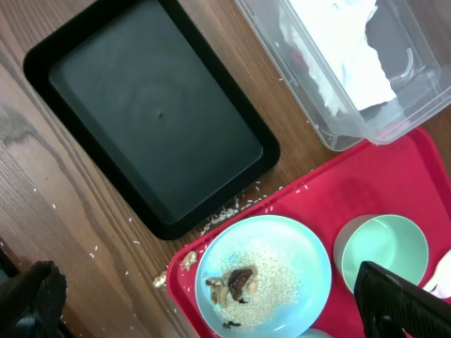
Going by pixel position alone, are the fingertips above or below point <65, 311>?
In the image, the fingertips are above point <65, 311>.
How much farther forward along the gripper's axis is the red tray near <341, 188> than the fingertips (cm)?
The red tray near <341, 188> is 30.2 cm ahead.
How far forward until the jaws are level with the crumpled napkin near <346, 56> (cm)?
34.0 cm more.
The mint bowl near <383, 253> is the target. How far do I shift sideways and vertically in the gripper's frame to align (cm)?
The alignment correction needed for the mint bowl near <383, 253> in gripper coordinates is 25.2 cm to the right and 23.1 cm down.
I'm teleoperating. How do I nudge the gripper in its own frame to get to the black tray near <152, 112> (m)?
The hand-frame displacement from the fingertips to the black tray near <152, 112> is 0.075 m to the left, 0.035 m down and 0.317 m forward.
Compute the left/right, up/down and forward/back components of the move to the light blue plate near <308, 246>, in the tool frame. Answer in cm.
Move 13.6 cm to the right, 20.8 cm down and 26.1 cm forward.
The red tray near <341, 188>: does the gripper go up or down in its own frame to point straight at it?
For pointing at the red tray near <341, 188>, the required vertical shift in the end effector's frame is down.
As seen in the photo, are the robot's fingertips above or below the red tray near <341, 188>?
In the photo, the robot's fingertips are below the red tray near <341, 188>.
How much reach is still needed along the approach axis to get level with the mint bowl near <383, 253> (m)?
Roughly 0.270 m.
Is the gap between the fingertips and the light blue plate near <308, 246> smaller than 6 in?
No
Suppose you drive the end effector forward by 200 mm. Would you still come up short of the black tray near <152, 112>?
Yes
